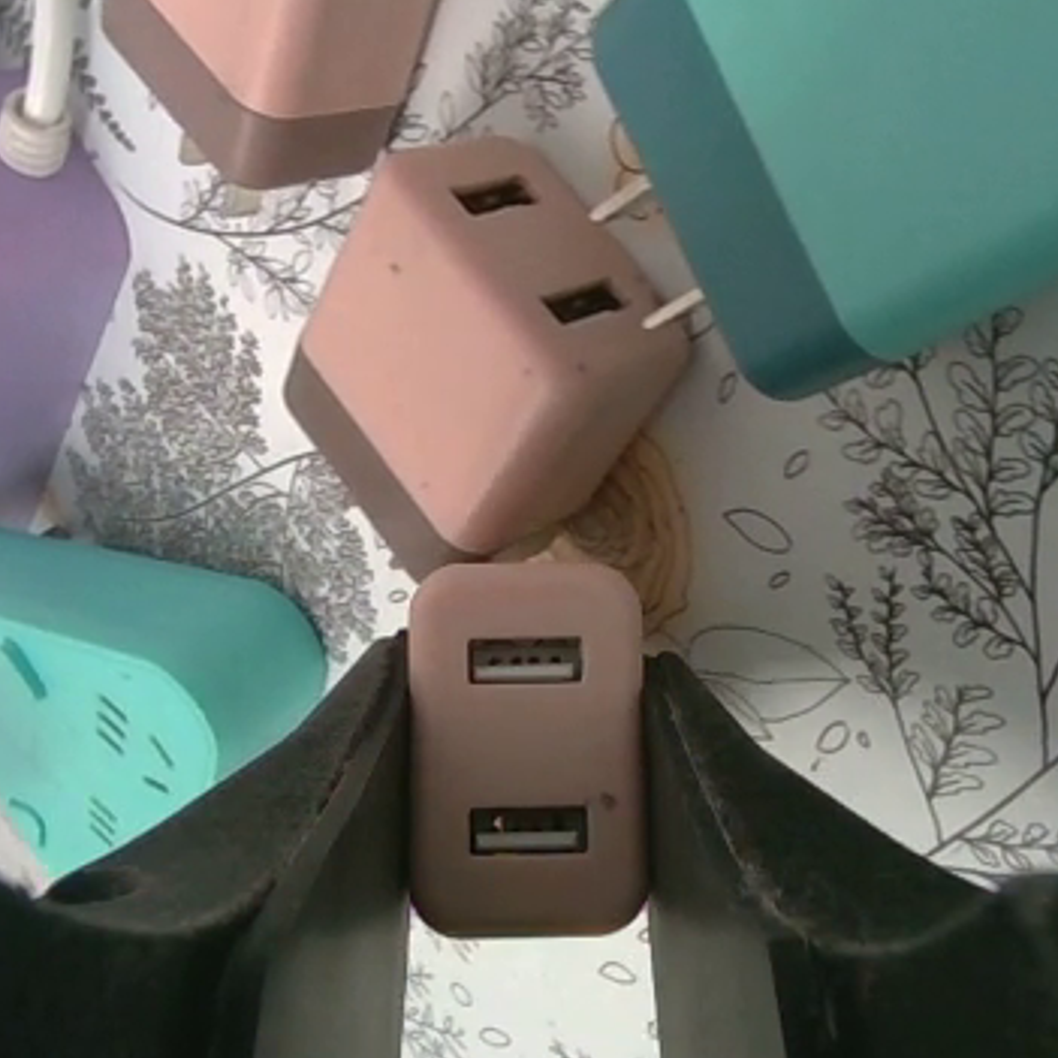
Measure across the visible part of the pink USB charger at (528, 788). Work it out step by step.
Actual size ≈ 3.9 cm
Endpoints: (525, 564), (530, 932)
Apparent size = √((530 − 525)² + (932 − 564)²) = 368 px
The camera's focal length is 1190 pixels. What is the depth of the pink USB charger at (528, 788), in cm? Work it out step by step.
Distance = focal length × actual size / apparent size = 1190 × 3.9 / 368 = 12.6 cm
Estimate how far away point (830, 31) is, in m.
0.09
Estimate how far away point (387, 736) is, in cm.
11.3
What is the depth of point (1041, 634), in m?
0.13
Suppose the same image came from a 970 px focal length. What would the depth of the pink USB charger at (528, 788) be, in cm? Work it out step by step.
Distance = focal length × actual size / apparent size = 970 × 3.9 / 368 = 10.3 cm
